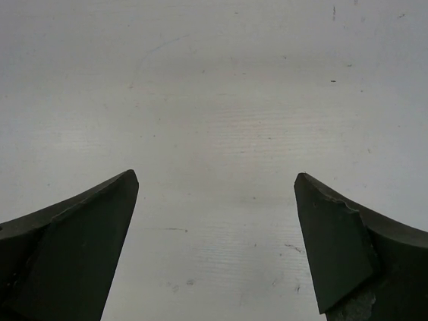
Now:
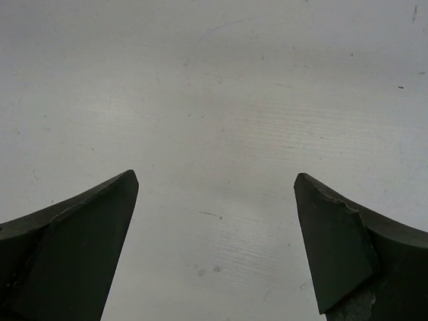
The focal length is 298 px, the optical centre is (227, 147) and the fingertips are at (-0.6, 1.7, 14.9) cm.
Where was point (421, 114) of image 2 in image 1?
[355, 103]
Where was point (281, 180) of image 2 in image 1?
[238, 185]
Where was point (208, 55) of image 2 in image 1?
[151, 76]
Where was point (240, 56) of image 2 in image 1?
[182, 72]
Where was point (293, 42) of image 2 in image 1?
[229, 52]
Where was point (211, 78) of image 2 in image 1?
[157, 97]
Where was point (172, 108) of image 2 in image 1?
[123, 132]
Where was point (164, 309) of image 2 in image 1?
out of view
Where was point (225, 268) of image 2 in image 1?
[198, 279]
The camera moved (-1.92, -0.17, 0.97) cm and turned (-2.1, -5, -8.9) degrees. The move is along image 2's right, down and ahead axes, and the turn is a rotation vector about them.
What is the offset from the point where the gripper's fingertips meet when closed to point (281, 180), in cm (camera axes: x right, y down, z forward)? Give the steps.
Same point in image 1: (238, 185)
Lens distortion: small
Corrected for the turn = (238, 185) rotated by (2.1, 5, 8.9) degrees = (259, 177)
Shift in x = 259 - 281 = -22 px
Pixels from centre = 259 - 227 = 32 px
Depth = (focal length * move right - pixels from centre * move ahead) / shift = (298 * (-1.92) - 32 * 0.97) / (-22) = (-572.16 - 31.04) / (-22) = -603.2 / (-22) = 27.4 cm
Right of the camera = (x - centre x) * depth / focal length = (281 - 227) * 27.4 / 298 = 5.0 cm
Down from the camera = (y - centre y) * depth / focal length = (180 - 147) * 27.4 / 298 = 3.0 cm
Offset = (right, down, depth) - fingertips = (5.0, 3.0, 27.4) - (-0.6, 1.7, 14.9) = (5.6, 1.3, 12.5) cm
If I closed now, would that point be between the fingertips? no
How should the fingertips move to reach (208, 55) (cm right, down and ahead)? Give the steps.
Same point in image 1: (151, 76)
Lens distortion: small
Corrected for the turn = (151, 76) rotated by (2.1, 5, 8.9) degrees = (190, 57)
Shift in x = 190 - 208 = -18 px
Pixels from centre = 190 - 227 = -37 px
Depth = (focal length * move right - pixels from centre * move ahead) / shift = (298 * (-1.92) - (-37) * 0.97) / (-18) = (-572.16 - (-35.89)) / (-18) = -536.27 / (-18) = 29.8 cm
Right of the camera = (x - centre x) * depth / focal length = (208 - 227) * 29.8 / 298 = -1.9 cm
Down from the camera = (y - centre y) * depth / focal length = (55 - 147) * 29.8 / 298 = -9.2 cm
Offset = (right, down, depth) - fingertips = (-1.9, -9.2, 29.8) - (-0.6, 1.7, 14.9) = (-1.3, -10.9, 14.9) cm
If I closed now, would that point be between the fingertips? no
